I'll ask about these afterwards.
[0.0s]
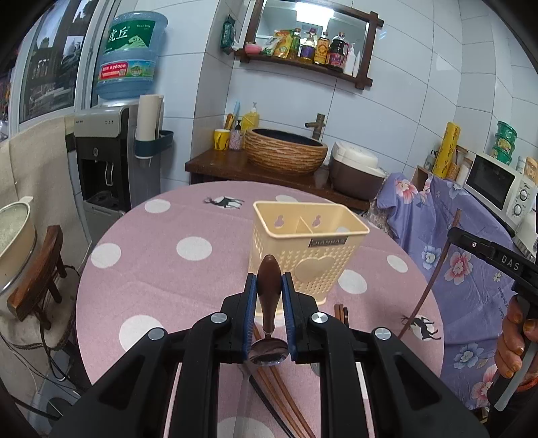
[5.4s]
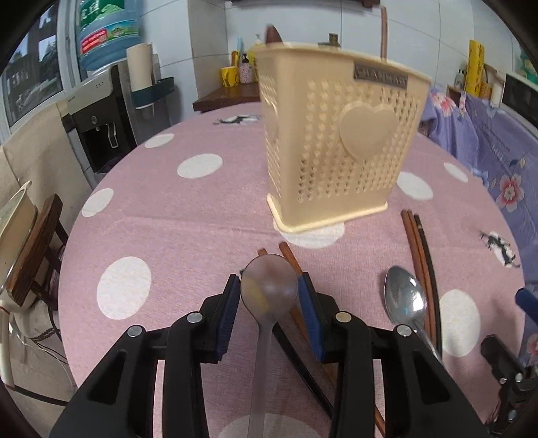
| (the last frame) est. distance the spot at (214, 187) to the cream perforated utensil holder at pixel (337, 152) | 158 mm |
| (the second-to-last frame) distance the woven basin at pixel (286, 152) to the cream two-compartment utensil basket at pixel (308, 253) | 610 mm |
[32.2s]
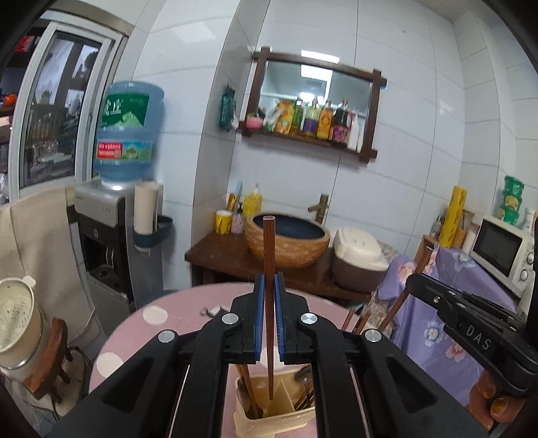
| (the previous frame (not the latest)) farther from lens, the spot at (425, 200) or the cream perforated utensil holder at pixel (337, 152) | The spot at (425, 200) |
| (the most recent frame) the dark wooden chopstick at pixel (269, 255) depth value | 109 mm |
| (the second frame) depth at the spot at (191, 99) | 682 mm |
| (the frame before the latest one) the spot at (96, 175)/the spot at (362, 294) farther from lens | The spot at (96, 175) |
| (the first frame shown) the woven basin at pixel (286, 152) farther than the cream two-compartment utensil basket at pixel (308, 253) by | 523 mm |
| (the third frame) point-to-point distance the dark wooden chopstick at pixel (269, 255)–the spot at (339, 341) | 59 mm |
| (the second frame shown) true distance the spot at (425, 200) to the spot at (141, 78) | 780 mm |
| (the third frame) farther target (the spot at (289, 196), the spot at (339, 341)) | The spot at (289, 196) |
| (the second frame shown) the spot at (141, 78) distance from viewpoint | 431 mm |
